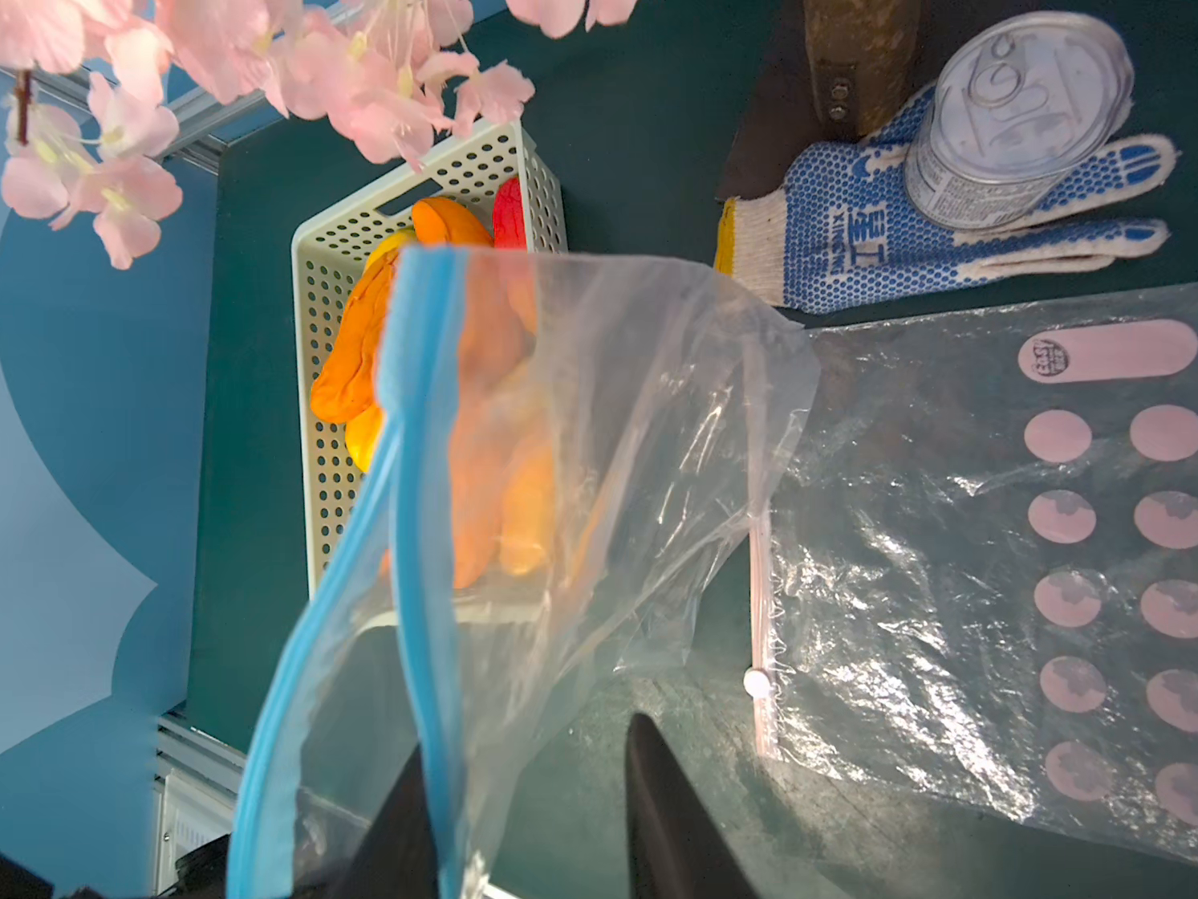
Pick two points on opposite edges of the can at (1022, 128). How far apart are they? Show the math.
True size ≈ 7.6 cm
Edge pixels: (955, 54), (1066, 176)
Apparent size = √((1066 - 955)² + (176 - 54)²) = 165 px
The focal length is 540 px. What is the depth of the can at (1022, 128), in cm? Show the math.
Depth = focal length × true size / apparent size = 540 × 7.6 / 165 = 24.9 cm
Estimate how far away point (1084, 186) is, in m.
0.281
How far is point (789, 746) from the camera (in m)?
0.345
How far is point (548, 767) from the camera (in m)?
0.431
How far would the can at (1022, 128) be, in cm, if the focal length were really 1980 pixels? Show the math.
Depth = focal length × true size / apparent size = 1980 × 7.6 / 165 = 91.2 cm
